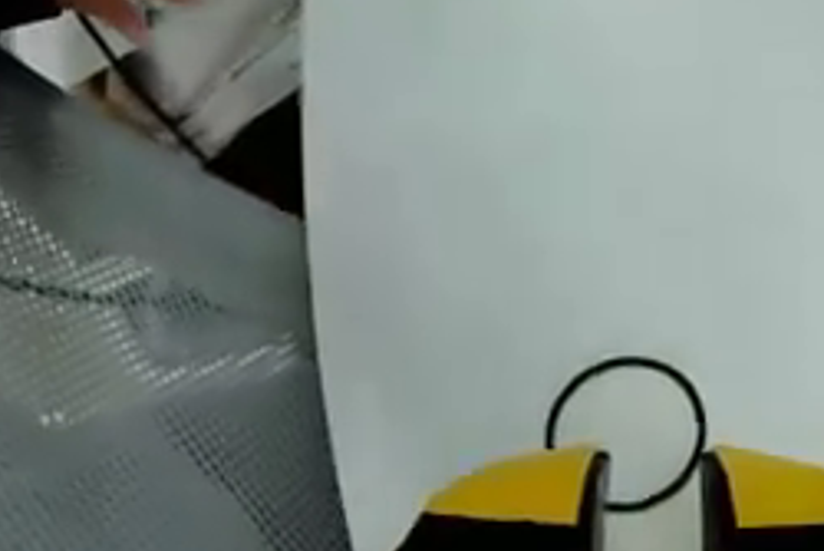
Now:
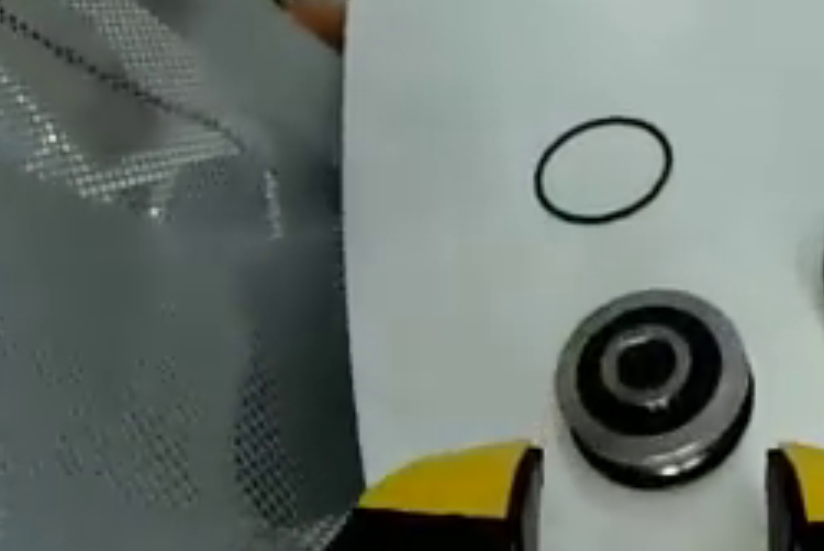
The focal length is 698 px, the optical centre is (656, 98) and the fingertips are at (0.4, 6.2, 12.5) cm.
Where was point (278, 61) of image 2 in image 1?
[232, 240]
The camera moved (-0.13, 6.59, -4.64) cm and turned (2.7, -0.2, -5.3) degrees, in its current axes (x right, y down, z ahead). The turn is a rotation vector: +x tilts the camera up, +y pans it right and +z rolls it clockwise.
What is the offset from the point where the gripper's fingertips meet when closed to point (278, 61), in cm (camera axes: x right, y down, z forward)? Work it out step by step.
Same point in image 1: (232, 240)
Lens distortion: too large to triangulate
Depth by eye ≈ 27.4 cm
Right of the camera ≈ -16.6 cm
Down from the camera ≈ -1.6 cm
From the fingertips = (right, down, depth) - fingertips = (-16.6, -1.6, 27.4) - (0.4, 6.2, 12.5) = (-17.0, -7.8, 14.9) cm
Between the fingers? no
